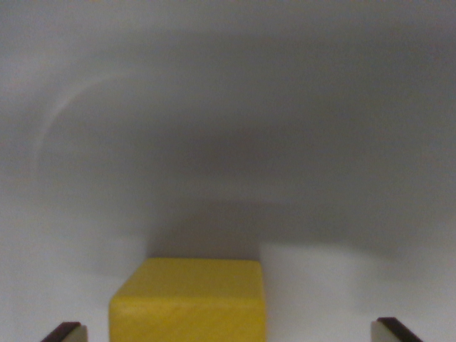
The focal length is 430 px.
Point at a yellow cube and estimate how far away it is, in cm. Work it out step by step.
Position in the image: (174, 299)
Endpoints: (111, 299), (263, 299)
Size in the image = 263 − 111 = 152 px
Actual size ≈ 4.3 cm
Distance = focal length × actual size ÷ size in the image = 430 × 4.3 ÷ 152 = 12.2 cm
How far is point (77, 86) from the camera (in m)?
0.16
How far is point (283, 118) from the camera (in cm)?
15.7
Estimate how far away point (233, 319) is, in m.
0.12
